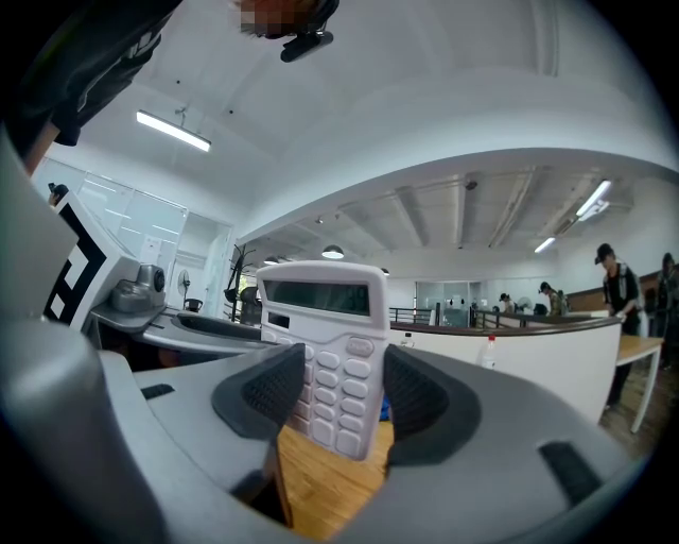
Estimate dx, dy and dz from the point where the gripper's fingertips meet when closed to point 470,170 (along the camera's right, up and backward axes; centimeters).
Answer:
(98.2, 79.5, -79.2)

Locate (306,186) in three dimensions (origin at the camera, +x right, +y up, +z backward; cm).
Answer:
(-43.3, 101.2, -181.7)

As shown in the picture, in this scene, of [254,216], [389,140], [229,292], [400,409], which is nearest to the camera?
[400,409]

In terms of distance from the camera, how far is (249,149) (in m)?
2.126

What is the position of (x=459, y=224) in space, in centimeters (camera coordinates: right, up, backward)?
(324.7, 121.0, -372.1)

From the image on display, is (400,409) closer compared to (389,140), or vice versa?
(400,409)

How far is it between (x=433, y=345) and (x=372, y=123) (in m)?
2.104

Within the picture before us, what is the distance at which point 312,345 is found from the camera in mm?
101

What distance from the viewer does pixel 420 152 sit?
1.006 metres

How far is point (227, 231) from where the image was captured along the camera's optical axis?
9.639 ft

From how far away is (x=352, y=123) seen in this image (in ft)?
5.170

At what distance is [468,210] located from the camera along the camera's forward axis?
125.50 inches

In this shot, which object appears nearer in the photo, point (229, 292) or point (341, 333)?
point (341, 333)

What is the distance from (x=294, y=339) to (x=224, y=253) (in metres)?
3.519

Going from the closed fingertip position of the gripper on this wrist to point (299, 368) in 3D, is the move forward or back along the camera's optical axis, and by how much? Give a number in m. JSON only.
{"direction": "back", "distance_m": 0.019}

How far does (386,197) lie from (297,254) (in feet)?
12.811

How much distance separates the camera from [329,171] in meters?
1.612

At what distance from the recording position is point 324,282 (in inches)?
3.85

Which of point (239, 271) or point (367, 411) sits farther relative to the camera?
point (239, 271)

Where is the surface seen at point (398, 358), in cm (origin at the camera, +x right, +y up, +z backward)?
(3.0, -4.7, -7.5)

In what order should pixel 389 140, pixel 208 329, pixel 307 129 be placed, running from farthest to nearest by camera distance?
pixel 307 129 → pixel 389 140 → pixel 208 329

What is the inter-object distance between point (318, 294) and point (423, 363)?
0.230 feet

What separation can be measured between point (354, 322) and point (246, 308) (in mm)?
1630

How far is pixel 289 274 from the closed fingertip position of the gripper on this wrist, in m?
0.057

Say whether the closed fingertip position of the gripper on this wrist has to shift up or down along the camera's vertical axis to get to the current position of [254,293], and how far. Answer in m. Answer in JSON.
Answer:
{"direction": "down", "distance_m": 0.173}

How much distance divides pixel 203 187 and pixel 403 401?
3723 mm

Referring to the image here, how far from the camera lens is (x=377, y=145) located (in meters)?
1.287
